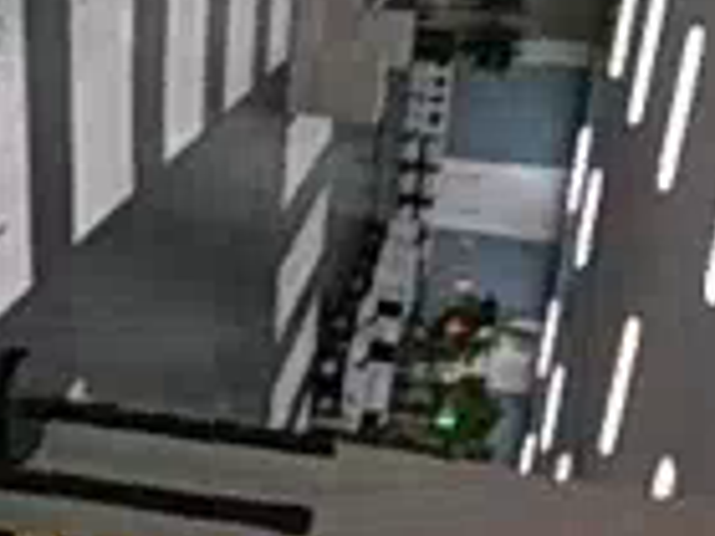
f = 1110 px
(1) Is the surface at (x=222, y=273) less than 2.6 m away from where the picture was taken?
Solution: no
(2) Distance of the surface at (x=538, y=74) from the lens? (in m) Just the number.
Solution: 14.42
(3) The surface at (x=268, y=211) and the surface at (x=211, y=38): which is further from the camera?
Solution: surface at (x=268, y=211)
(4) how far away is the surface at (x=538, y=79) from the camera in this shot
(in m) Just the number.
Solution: 14.44
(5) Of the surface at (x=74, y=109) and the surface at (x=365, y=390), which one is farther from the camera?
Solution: surface at (x=365, y=390)
